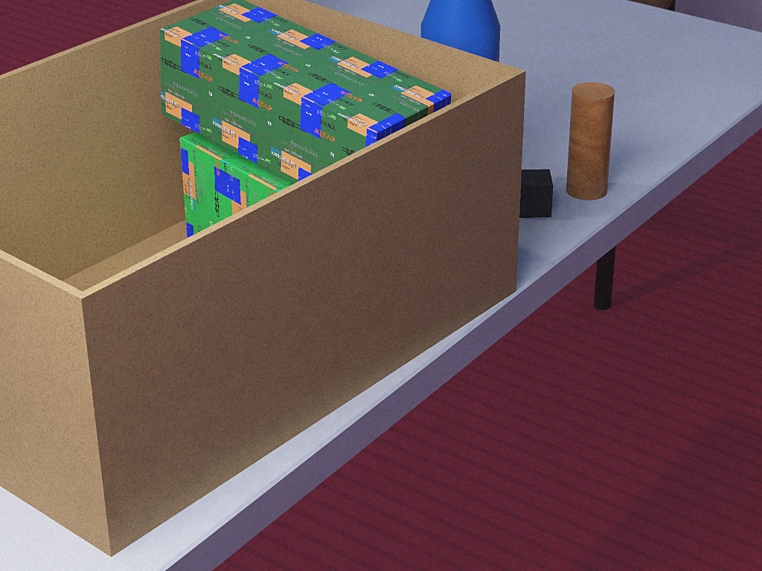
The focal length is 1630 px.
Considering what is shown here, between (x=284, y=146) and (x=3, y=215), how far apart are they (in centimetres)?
20.0

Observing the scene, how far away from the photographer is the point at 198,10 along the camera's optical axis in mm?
1187

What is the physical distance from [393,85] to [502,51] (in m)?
0.487

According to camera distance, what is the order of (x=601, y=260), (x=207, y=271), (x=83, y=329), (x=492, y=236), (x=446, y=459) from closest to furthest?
(x=83, y=329), (x=207, y=271), (x=492, y=236), (x=446, y=459), (x=601, y=260)

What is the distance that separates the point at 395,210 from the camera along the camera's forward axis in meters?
1.015

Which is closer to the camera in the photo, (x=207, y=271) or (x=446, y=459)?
(x=207, y=271)

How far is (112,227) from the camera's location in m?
1.194

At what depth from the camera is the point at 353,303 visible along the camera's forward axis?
101.4 cm

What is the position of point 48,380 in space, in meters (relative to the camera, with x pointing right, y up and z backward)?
(-0.180, -0.051, -0.884)

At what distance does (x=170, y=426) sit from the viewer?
3.010ft

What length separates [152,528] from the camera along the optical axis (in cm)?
93.6

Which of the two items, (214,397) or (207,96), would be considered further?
(207,96)

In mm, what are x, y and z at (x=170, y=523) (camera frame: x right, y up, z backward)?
(-122, -137, -942)

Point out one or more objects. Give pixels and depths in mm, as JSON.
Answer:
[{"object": "cylinder", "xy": [590, 140], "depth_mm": 1255}, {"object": "box", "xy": [283, 89], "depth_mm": 1062}]

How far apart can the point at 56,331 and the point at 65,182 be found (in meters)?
0.305

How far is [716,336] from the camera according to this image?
2.556 meters

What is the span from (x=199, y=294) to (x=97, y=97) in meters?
0.293

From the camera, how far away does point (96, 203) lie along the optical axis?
117.3cm
